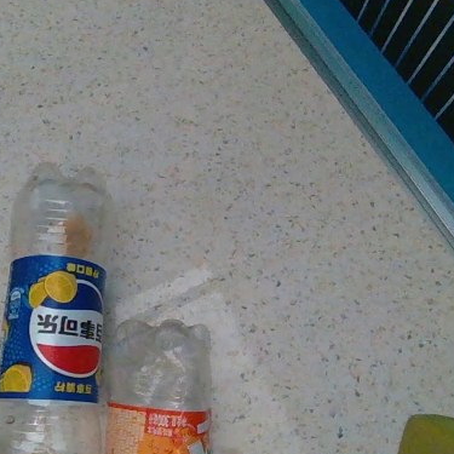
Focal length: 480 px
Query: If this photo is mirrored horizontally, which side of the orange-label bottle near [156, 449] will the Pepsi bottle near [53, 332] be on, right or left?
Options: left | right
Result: right
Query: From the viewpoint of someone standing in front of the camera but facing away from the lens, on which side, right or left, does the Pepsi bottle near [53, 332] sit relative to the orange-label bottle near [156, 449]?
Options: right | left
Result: left
